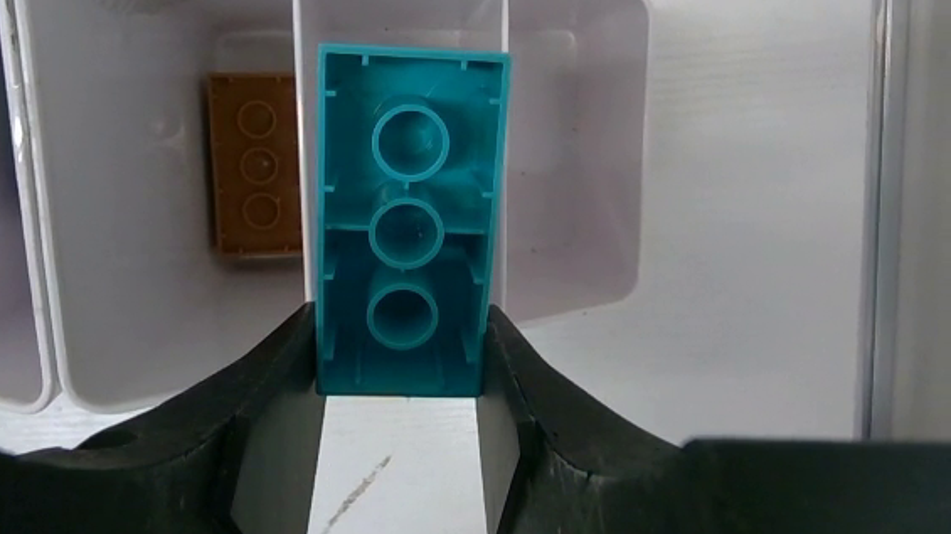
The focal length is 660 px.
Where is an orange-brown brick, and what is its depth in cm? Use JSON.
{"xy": [253, 105], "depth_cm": 23.1}
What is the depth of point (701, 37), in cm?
26.2
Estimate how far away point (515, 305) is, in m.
0.20
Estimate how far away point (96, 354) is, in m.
0.14
